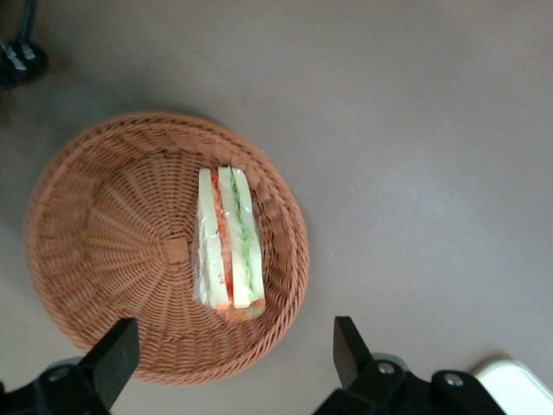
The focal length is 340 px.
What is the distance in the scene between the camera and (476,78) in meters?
0.345

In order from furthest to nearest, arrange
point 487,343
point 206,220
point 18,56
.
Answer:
point 487,343
point 18,56
point 206,220

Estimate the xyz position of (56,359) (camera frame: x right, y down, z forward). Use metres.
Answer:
(-0.289, 0.191, 0.432)

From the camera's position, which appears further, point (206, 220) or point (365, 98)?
point (365, 98)

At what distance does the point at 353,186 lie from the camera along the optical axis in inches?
14.67

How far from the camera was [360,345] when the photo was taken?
0.399 ft

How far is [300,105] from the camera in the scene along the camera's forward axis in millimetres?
357

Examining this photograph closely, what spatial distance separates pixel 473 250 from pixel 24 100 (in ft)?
1.738

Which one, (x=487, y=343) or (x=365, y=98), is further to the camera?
(x=487, y=343)

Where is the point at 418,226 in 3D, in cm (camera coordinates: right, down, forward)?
(15.8, 1.6, 37.9)

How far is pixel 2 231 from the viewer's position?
0.398 metres

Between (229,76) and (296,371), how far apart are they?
36.0cm

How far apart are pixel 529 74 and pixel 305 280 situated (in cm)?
31.2

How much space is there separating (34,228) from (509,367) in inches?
22.16

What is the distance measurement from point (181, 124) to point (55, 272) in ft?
0.711

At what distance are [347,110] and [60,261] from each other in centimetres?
35.2

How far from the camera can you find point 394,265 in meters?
0.390

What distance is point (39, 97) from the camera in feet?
1.195

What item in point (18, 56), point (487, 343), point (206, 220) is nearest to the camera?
point (206, 220)

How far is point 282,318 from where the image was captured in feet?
1.133

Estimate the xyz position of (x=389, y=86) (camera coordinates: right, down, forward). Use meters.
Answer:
(0.116, -0.132, 0.349)

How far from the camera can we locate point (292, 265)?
0.336 m
